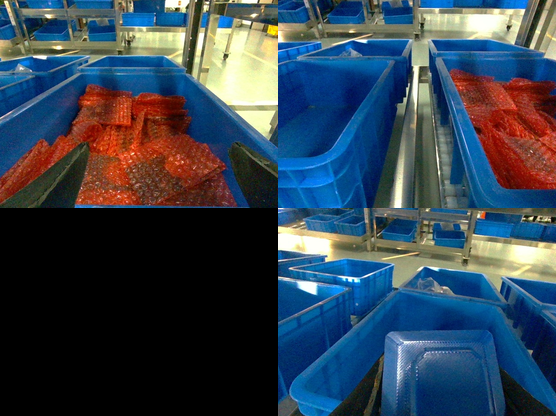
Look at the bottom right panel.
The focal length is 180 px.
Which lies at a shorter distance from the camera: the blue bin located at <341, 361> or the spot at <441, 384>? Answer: the spot at <441, 384>
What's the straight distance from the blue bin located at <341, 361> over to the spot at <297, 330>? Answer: roughly 6.5 inches
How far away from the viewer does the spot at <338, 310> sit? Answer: roughly 20.3 inches
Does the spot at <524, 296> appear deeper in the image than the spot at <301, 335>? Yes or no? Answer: yes
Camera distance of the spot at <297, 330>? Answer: roughly 15.0 inches
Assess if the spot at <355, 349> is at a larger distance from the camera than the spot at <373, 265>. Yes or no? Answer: no
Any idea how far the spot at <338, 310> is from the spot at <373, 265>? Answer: roughly 24.0 inches
